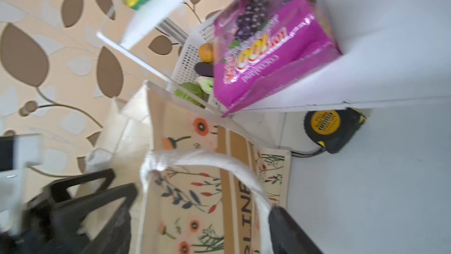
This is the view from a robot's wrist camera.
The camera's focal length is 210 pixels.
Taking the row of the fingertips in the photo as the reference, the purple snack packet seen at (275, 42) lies above it.
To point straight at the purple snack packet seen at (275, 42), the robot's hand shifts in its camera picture up.
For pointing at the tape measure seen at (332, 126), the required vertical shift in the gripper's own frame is down.
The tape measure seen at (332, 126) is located 0.305 metres from the end effector's fingertips.
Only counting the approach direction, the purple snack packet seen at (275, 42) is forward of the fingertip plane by 0.139 metres.
